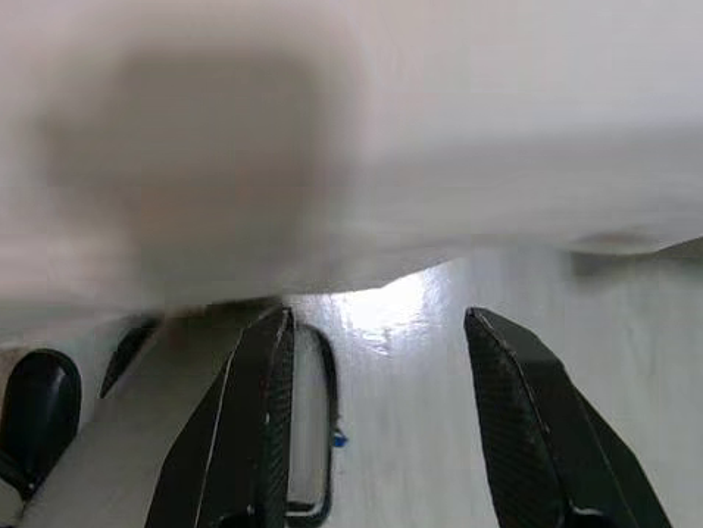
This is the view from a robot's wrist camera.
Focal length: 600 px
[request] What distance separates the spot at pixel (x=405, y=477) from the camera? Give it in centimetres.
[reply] around 65.2 centimetres
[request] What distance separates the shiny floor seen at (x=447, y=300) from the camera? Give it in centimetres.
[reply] around 62.3 centimetres
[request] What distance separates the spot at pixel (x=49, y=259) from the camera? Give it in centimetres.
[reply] around 12.9 centimetres
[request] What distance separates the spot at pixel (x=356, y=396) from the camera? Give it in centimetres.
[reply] around 63.3 centimetres
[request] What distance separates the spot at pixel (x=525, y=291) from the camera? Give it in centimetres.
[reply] around 62.3 centimetres
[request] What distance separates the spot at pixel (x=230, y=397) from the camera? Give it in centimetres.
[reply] around 8.4 centimetres
